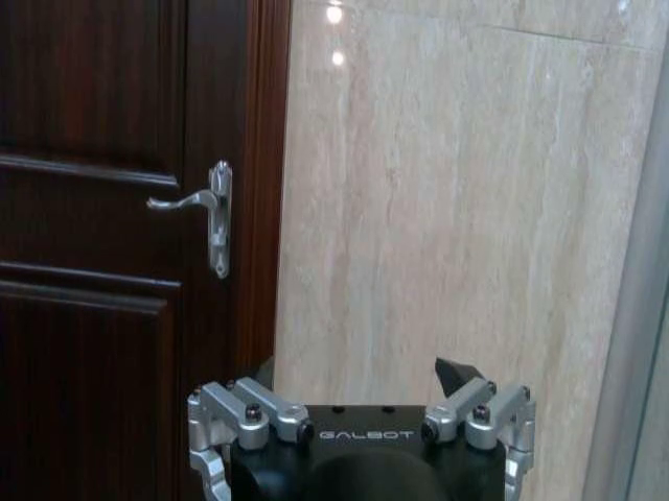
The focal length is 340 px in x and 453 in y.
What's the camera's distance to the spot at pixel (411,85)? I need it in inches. around 18.4 inches
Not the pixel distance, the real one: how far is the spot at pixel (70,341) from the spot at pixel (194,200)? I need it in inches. around 13.4 inches
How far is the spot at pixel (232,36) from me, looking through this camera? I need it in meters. around 0.559 meters
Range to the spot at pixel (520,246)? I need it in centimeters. around 49.7 centimeters
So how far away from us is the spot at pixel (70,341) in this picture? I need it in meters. around 0.626 meters
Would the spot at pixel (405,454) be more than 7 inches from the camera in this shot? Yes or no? no
